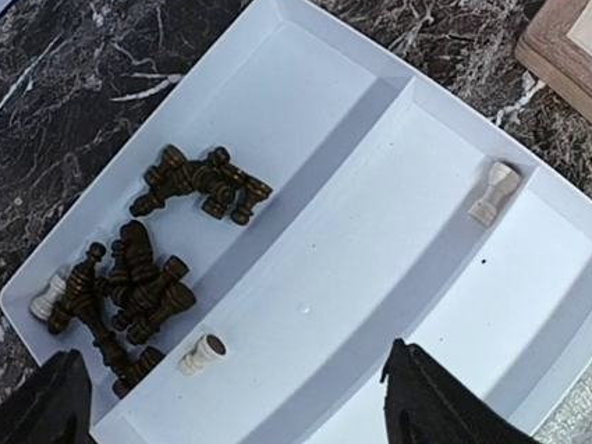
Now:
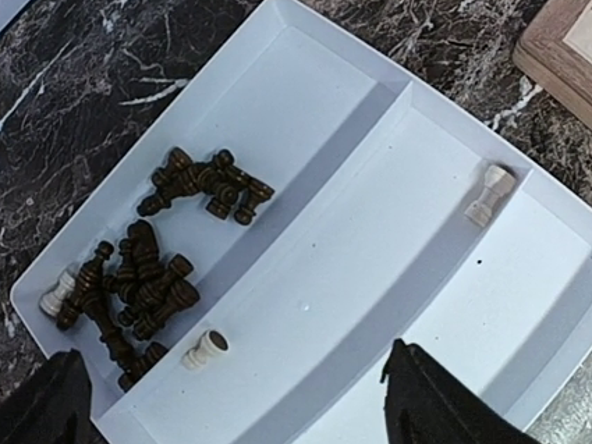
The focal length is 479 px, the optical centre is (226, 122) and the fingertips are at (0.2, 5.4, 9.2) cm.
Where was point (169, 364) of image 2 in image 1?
[165, 369]
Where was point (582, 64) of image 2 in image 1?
[587, 60]
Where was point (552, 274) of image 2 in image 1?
[557, 274]
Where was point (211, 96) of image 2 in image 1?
[205, 92]
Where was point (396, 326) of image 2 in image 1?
[399, 328]
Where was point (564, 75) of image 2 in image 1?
[569, 71]
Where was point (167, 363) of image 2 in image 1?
[163, 369]
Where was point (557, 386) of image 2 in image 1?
[564, 388]
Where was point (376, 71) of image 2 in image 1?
[377, 66]
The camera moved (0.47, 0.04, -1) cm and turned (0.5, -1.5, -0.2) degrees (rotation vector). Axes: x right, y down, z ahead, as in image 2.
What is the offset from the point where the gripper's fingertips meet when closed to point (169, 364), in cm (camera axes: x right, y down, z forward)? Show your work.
Match in image 1: (165, 369)
Lens distortion: too large to triangulate
Estimated depth ≈ 24.9 cm
Right of the camera ≈ -3.3 cm
Down from the camera ≈ 13.8 cm
Offset = (right, down, depth) − fingertips = (-3.3, 13.8, 24.9) − (0.2, 5.4, 9.2) = (-3.5, 8.4, 15.7) cm
Would closing now pinch that exact spot? no
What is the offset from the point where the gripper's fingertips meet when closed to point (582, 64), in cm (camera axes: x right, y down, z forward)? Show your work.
Match in image 1: (587, 60)
Lens distortion: too large to triangulate
Estimated depth ≈ 21.9 cm
Right of the camera ≈ 20.3 cm
Down from the camera ≈ -3.3 cm
Offset = (right, down, depth) − fingertips = (20.3, -3.3, 21.9) − (0.2, 5.4, 9.2) = (20.1, -8.7, 12.7) cm
Would closing now pinch that exact spot? no
